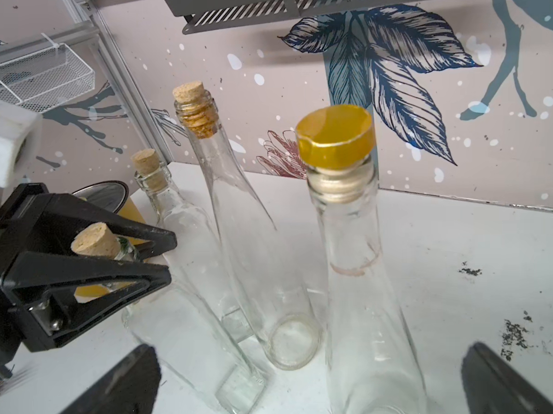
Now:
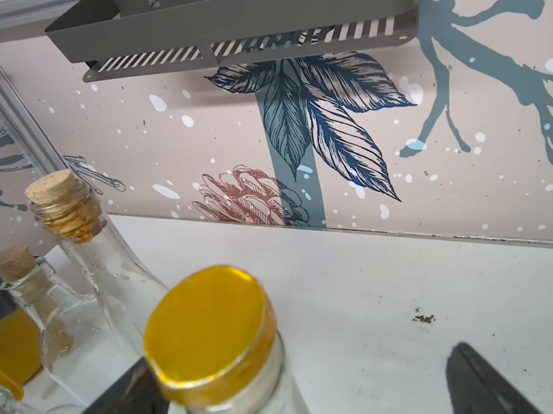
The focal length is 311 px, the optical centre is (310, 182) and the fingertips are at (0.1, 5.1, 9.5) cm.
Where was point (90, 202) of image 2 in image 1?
[213, 107]
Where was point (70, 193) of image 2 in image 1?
[201, 97]
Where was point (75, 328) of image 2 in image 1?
[176, 227]
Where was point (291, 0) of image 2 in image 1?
out of view
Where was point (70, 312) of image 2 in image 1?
[174, 215]
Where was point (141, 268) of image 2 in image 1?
[240, 174]
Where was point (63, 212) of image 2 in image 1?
[196, 110]
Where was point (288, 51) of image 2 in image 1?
[365, 3]
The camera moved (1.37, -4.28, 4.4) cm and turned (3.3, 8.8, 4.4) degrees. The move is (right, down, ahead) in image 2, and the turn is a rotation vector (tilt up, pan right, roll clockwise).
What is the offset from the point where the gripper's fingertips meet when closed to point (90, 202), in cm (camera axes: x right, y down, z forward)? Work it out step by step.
Match in image 1: (213, 107)
Lens distortion: small, but non-square pixels can throw off triangulation
Depth ≈ 17.4 cm
Right of the camera = (x - centre x) * depth / focal length = (90 - 310) * 17.4 / 311 = -12.3 cm
Down from the camera = (y - centre y) * depth / focal length = (202 - 182) * 17.4 / 311 = 1.1 cm
From the fingertips = (right, down, depth) - fingertips = (-12.3, 1.1, 17.4) - (0.1, 5.1, 9.5) = (-12.4, -4.0, 7.9) cm
Between the fingers? no
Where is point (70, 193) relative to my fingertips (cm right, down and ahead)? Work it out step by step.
Match in image 1: (201, 97)
Lens distortion: small, but non-square pixels can throw off triangulation
Depth ≈ 16.4 cm
Right of the camera = (x - centre x) * depth / focal length = (70 - 310) * 16.4 / 311 = -12.7 cm
Down from the camera = (y - centre y) * depth / focal length = (193 - 182) * 16.4 / 311 = 0.6 cm
From the fingertips = (right, down, depth) - fingertips = (-12.7, 0.6, 16.4) - (0.1, 5.1, 9.5) = (-12.8, -4.5, 6.9) cm
Between the fingers? no
